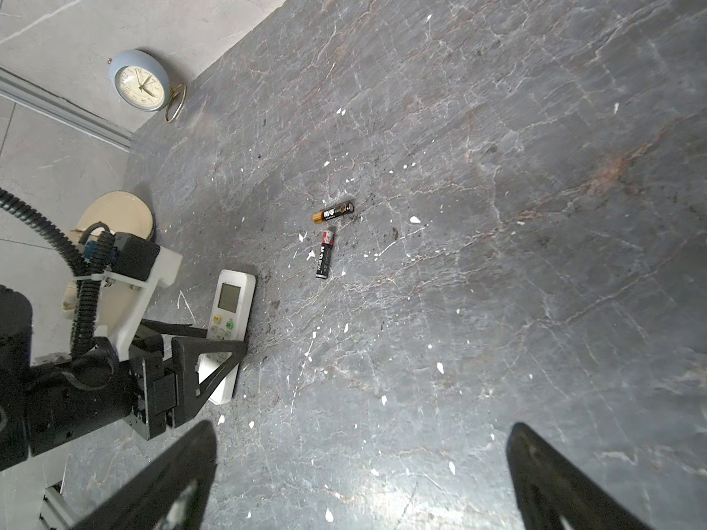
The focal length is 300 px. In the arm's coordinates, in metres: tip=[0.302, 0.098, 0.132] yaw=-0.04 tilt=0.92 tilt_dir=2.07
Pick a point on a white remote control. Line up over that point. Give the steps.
White remote control: pixel (235, 288)
Spot straight below the gripper: (464, 395)
Gap right in the picture ≈ -0.234 m
Gap up in the picture ≈ 0.092 m
Picture right, in the arm's axes = (cos(yaw), sin(yaw)) = (cos(-0.04), sin(-0.04)) = (0.999, -0.040)
Picture up, in the arm's axes = (-sin(yaw), cos(yaw)) = (0.040, 0.999)
Move = gap right × picture right + gap up × picture up = -0.234 × (0.999, -0.040) + 0.092 × (0.040, 0.999) = (-0.230, 0.101) m
Target = tip + move = (0.302, 0.098) + (-0.230, 0.101) = (0.072, 0.199) m
Distance to move = √((-0.230)² + 0.101²) = 0.251 m
Lined up already (within 0.02 m)? 0.251 ≥ 0.02, so no
